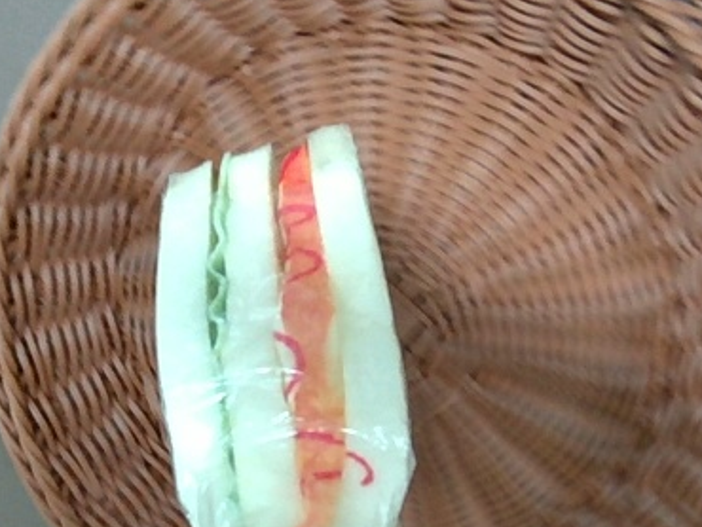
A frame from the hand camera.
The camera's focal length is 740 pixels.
The sandwich located at column 285, row 391 from the point at column 406, row 93, distance? Reply in plain English. -> 16.4 cm or so.
Which of the point at column 332, row 211 and the sandwich located at column 285, row 391 is at the front, depth-wise? Reply in plain English. -> The sandwich located at column 285, row 391 is in front.
So how far away from us is the point at column 687, row 374 in this picture? Reply in plain English. -> Maybe 26.2 cm.
How far back from the lens is the point at column 566, row 347? Reply in plain English. -> Somewhere near 27.7 cm.
